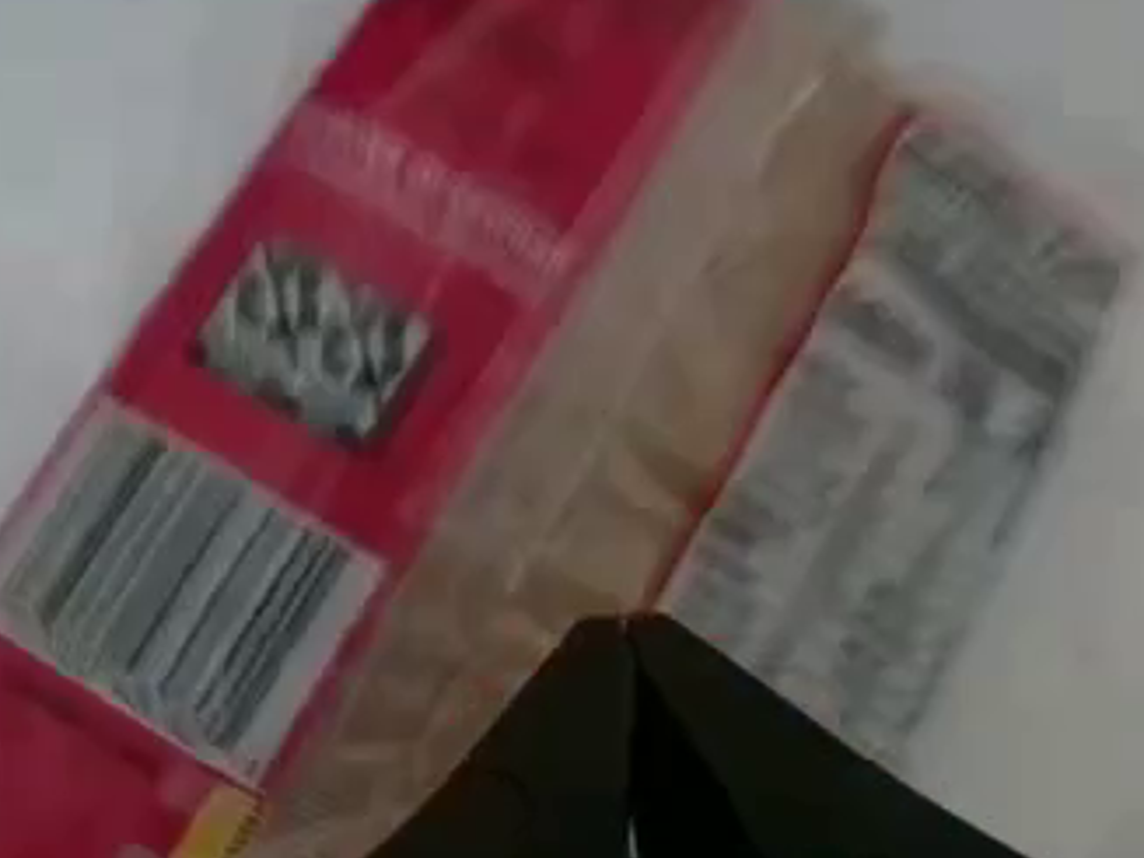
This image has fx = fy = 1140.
(1) In the real world, how wide is the barcode @ [180, 590]? Give it in cm.
Solution: roughly 3.7 cm
(2) I want to know how far the barcode @ [180, 590] is from the camera. Give it in cm.
Solution: roughly 12.9 cm
